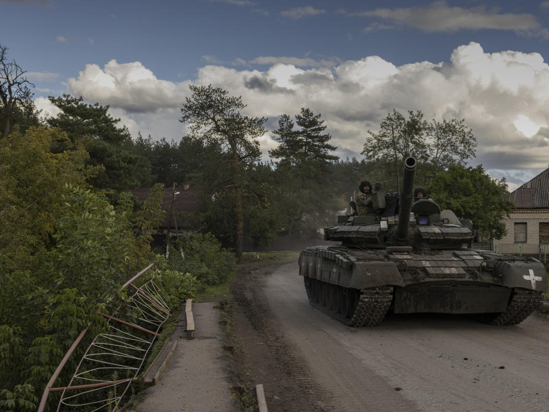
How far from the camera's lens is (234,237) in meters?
35.1

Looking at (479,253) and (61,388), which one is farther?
(479,253)

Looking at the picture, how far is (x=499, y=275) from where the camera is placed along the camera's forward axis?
996 cm

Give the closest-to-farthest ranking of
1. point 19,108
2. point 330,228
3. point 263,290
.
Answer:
point 330,228 → point 263,290 → point 19,108

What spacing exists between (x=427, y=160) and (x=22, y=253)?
84.0 ft

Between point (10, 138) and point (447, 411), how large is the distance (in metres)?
18.1

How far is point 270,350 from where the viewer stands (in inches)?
344

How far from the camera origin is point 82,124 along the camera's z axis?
3072 cm

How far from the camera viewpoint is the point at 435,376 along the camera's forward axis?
699cm

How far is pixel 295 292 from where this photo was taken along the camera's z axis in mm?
17521

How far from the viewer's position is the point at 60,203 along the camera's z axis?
18.1 m

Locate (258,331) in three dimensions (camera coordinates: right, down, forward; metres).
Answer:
(-0.30, 2.30, 10.44)

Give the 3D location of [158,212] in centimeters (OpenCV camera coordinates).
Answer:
(-279, 16, 1363)

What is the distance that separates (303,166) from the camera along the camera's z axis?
53684 mm

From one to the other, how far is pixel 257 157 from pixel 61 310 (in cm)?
2373

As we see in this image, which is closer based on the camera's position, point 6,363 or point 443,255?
point 6,363

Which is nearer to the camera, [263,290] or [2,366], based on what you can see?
[2,366]

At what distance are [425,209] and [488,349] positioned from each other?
3.95 m

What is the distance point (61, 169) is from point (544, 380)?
1705 centimetres

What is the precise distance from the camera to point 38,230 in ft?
58.3

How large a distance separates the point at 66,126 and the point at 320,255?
73.1ft

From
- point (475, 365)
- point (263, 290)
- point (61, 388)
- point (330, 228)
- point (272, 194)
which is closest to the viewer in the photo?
point (61, 388)

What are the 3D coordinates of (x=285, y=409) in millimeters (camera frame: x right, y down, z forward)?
(115, 2121, 5925)
